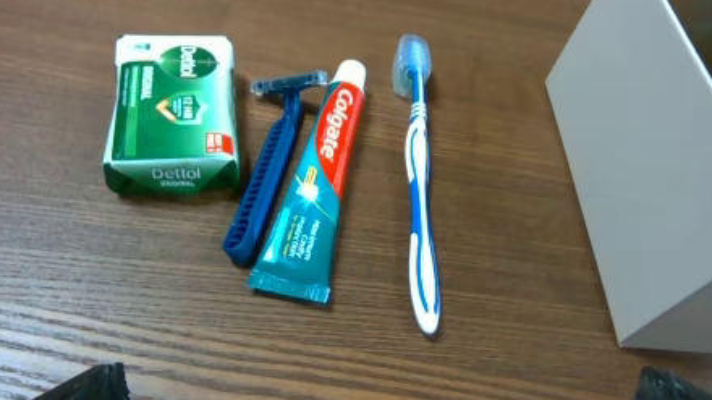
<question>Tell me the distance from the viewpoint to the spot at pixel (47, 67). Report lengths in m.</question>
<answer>Around 0.289 m.</answer>
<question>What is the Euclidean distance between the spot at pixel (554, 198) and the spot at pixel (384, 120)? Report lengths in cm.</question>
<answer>Roughly 10.6 cm.</answer>
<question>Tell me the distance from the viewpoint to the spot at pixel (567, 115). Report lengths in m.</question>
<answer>Roughly 0.313 m from the viewpoint.</answer>
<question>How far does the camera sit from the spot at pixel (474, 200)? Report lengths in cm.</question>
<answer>Its depth is about 28.0 cm.</answer>
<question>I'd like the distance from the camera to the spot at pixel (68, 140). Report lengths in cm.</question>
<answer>It's roughly 26.2 cm from the lens.</answer>
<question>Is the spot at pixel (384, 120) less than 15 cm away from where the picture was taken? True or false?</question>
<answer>False.</answer>
